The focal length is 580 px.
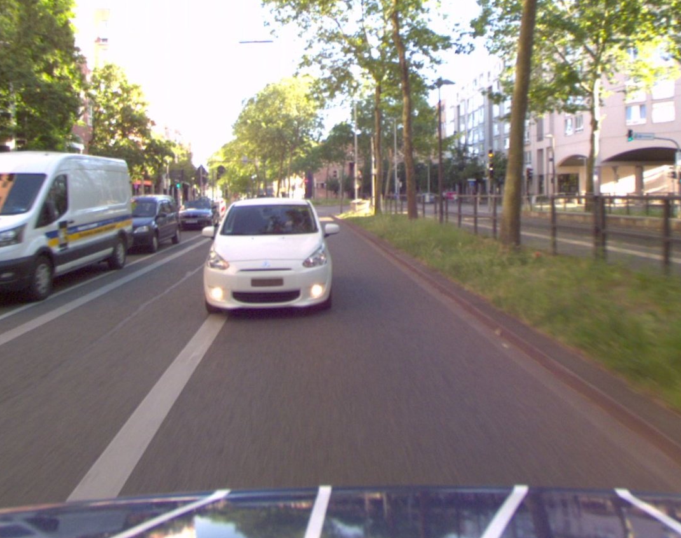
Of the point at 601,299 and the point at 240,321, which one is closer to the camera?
the point at 601,299

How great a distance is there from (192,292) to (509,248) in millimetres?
5718

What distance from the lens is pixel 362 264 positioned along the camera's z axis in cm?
1313

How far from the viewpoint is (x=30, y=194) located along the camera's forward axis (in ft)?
32.4

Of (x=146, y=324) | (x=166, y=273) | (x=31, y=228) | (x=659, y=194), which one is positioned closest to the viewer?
(x=146, y=324)

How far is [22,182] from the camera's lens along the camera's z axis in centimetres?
907

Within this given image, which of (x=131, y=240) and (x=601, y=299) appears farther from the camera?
(x=131, y=240)

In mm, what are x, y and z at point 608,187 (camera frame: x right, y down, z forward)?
(30063, -9416, 65353)

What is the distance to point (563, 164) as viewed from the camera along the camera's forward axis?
6498 centimetres

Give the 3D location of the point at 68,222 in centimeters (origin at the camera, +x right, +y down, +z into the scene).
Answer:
(-469, -82, 979)

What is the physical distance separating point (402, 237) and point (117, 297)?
8445mm

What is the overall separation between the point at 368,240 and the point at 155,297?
9894 millimetres

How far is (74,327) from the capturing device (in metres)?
7.63

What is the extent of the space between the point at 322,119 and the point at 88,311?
67905 millimetres

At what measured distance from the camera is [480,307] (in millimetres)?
7627

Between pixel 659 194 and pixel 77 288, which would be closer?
pixel 77 288

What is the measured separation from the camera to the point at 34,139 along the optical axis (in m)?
21.1

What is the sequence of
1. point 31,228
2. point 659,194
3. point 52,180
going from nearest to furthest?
1. point 31,228
2. point 52,180
3. point 659,194

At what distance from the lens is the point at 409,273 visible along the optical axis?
442 inches

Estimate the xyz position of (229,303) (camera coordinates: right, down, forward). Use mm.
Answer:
(-1350, 385, 6996)

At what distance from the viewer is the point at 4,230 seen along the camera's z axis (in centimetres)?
876

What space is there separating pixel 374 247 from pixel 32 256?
31.1ft

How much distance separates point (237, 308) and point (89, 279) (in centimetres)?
590
